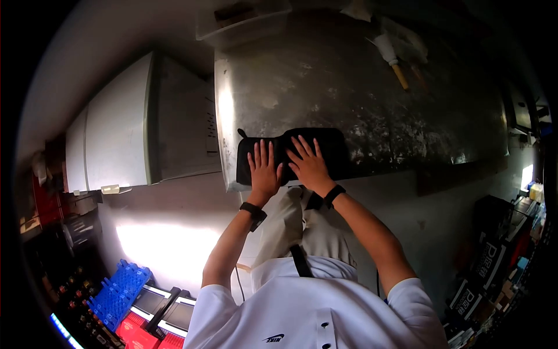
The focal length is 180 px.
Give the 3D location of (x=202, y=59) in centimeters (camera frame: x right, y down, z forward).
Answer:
(-57.6, -81.5, 92.6)

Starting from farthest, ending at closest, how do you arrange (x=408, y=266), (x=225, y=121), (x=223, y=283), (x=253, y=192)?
1. (x=225, y=121)
2. (x=253, y=192)
3. (x=223, y=283)
4. (x=408, y=266)

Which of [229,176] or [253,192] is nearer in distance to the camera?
[253,192]

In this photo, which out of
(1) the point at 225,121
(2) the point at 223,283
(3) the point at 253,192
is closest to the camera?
(2) the point at 223,283

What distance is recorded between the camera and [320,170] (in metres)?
0.49

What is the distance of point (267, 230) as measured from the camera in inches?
24.70

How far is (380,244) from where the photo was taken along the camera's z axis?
30.7 centimetres

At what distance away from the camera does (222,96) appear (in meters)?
0.53

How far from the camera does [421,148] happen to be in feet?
1.67

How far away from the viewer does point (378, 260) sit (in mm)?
298

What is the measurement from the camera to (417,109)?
49.0cm

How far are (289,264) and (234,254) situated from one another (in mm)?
184

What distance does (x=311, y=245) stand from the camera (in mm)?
573

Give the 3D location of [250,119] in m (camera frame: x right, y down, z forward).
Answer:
(-0.112, -0.184, 0.533)

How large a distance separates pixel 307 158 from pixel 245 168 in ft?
0.64

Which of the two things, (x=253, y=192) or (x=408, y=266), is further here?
(x=253, y=192)

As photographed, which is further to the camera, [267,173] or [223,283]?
[267,173]

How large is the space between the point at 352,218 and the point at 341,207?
0.04 metres

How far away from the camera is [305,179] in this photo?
0.51 m

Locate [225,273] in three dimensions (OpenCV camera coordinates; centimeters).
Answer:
(-13.1, 20.3, 33.0)

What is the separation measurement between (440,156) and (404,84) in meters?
0.32

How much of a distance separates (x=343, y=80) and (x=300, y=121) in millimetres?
207

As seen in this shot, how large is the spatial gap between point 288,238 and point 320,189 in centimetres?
23.1
